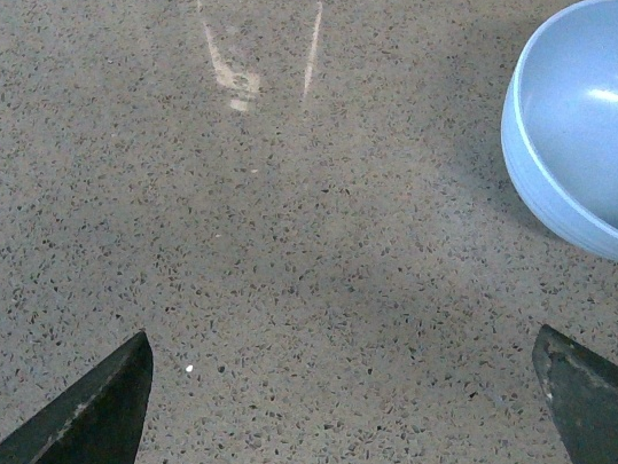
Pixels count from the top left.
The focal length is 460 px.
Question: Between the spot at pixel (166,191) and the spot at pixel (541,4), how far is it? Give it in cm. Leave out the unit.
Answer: 27

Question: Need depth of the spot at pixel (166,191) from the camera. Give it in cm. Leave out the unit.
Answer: 24

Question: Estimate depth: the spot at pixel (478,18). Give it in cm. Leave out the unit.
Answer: 29

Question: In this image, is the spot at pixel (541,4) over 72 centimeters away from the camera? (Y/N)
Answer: N.

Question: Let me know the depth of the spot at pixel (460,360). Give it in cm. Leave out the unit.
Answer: 21

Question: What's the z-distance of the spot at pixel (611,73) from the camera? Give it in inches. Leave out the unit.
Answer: 10

